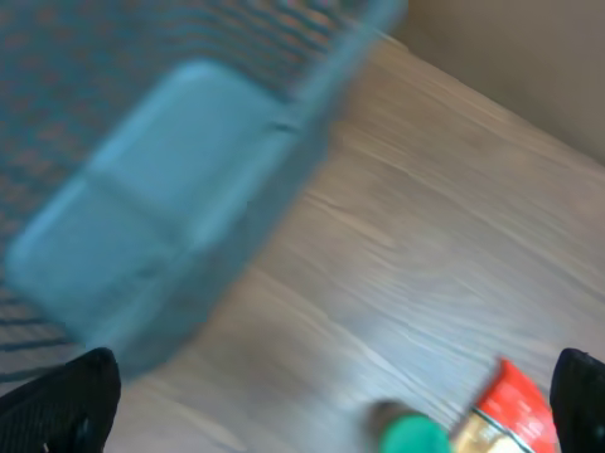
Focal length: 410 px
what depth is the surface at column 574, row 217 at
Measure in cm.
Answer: 50.3 cm
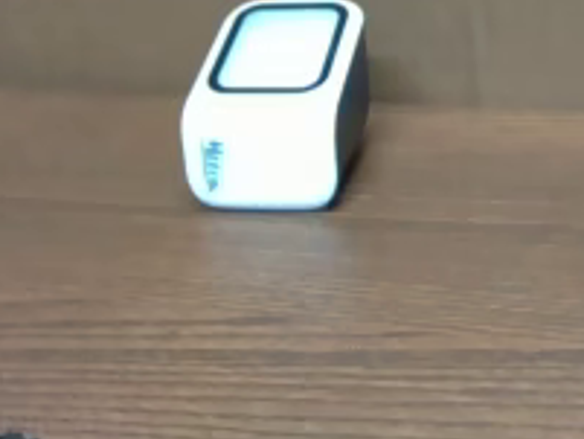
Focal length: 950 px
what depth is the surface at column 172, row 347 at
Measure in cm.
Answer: 45.2 cm
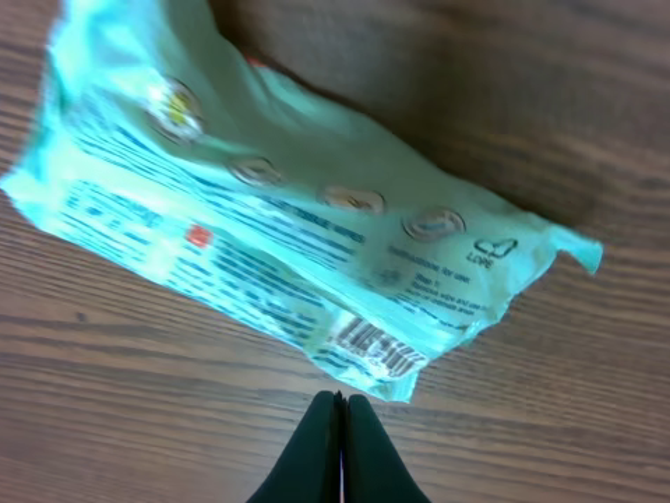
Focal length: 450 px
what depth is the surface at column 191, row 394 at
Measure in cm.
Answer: 17.9 cm
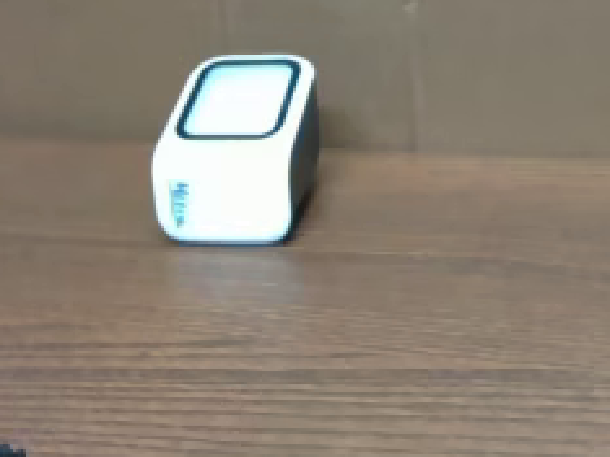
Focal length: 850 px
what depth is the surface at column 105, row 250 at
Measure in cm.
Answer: 56.6 cm
